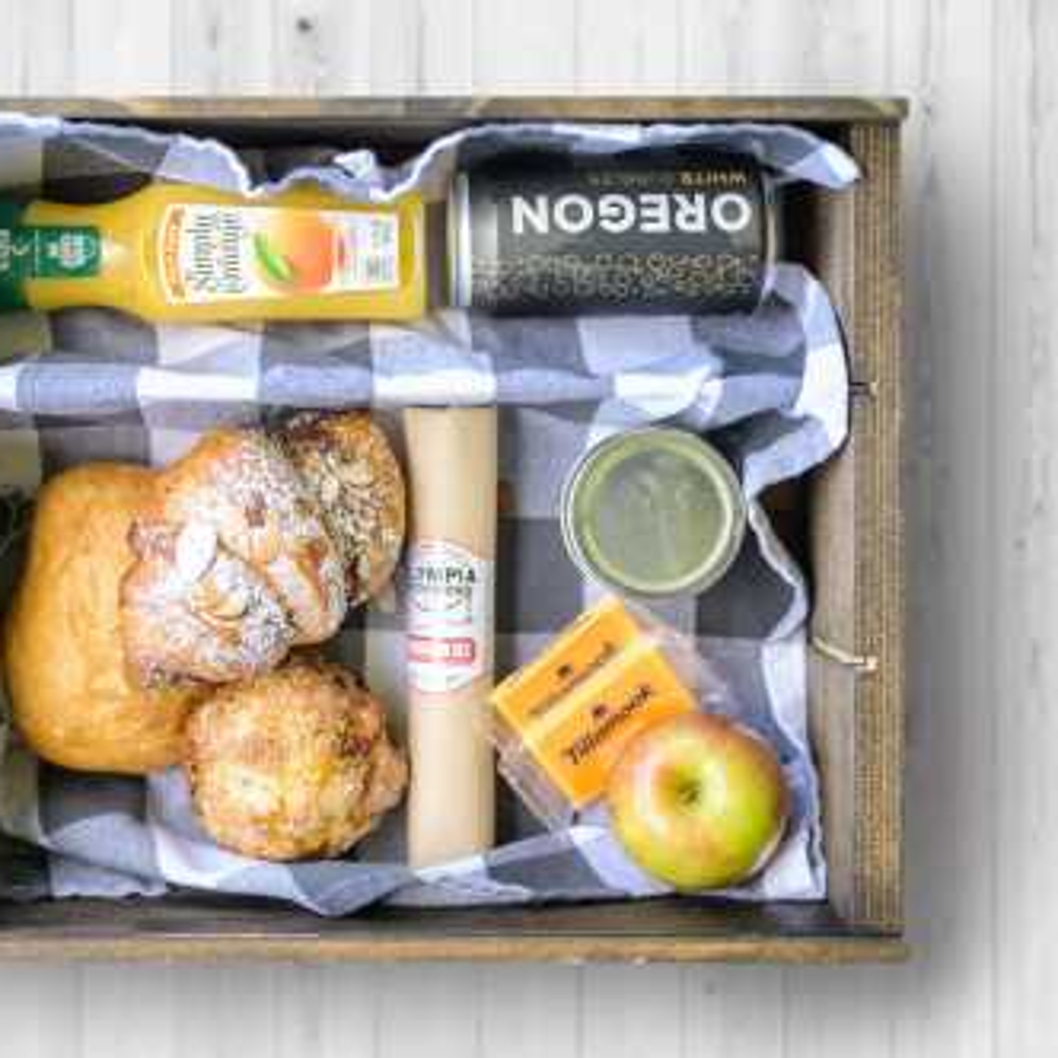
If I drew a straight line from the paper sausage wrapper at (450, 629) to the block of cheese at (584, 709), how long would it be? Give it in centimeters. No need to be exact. 6 cm.
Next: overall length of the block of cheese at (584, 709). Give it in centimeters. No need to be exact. 8 cm.
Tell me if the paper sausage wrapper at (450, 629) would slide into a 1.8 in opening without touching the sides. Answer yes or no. Yes.
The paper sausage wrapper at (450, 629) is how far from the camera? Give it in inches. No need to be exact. 43 in.
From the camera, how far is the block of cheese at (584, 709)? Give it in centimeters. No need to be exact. 110 cm.
